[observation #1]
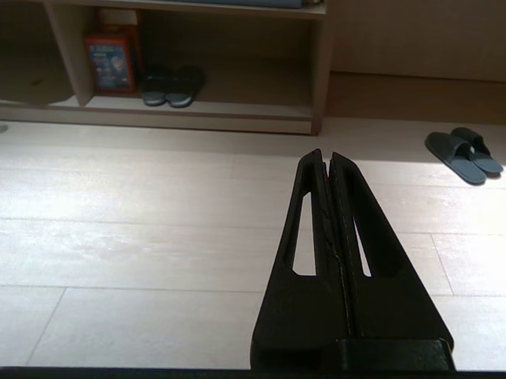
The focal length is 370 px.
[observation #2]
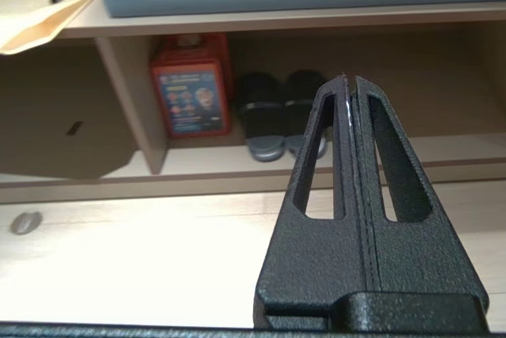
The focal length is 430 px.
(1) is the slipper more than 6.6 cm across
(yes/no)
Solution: Yes
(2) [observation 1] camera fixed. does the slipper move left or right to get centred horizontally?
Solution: left
